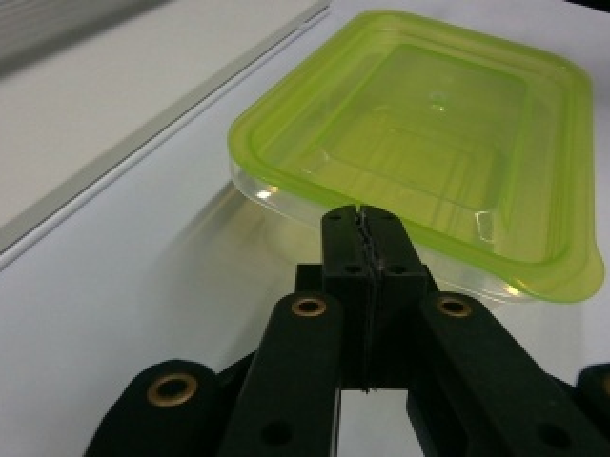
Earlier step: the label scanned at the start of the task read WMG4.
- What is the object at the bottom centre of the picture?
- A black robot gripper
- Figure out whether the point at (x=302, y=258) or the container at (x=429, y=143) is nearer the camera. Tell me briefly.
- It looks like the point at (x=302, y=258) is nearer.
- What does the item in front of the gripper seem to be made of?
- Translucent plastic
- What's the distance from my viewpoint to the point at (x=321, y=134) (cm)? Tell me briefly.
- The point at (x=321, y=134) sits about 20.2 centimetres away.
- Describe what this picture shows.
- A black robot gripper with closed jaws is in front of a clear plastic container with a translucent green lid on a white surface.
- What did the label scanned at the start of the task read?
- WMG4
- What's the distance from my viewpoint to the point at (x=109, y=136) (cm)? Tell me briefly.
- I'd estimate 18.1 centimetres.
